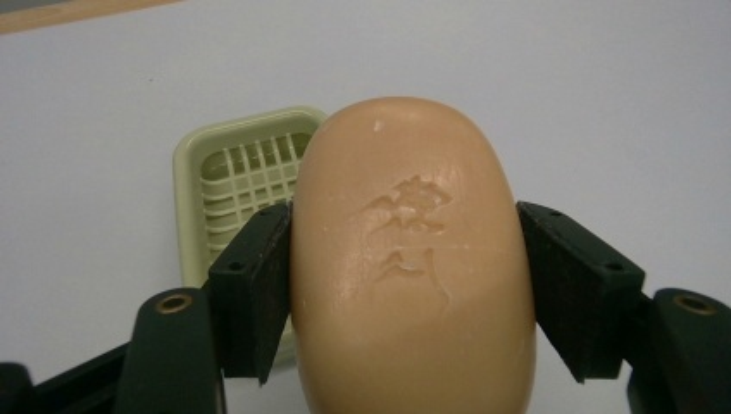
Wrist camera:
Question: Please compute the straight-line distance between the soap at (x=412, y=259) and the dish at (x=245, y=173).
Answer: around 5.8 in

Question: how far the spot at pixel (x=276, y=81) from the spot at pixel (x=124, y=92)
Answer: around 4.0 in

Question: How much distance separates the camera from the dish at (x=245, y=173)?
Answer: around 7.9 in

Question: depth check: the soap at (x=412, y=259) vs the spot at pixel (x=566, y=78), which is farther
Answer: the spot at pixel (x=566, y=78)

Question: Depth to the spot at pixel (x=257, y=75), please.
Answer: around 10.3 in

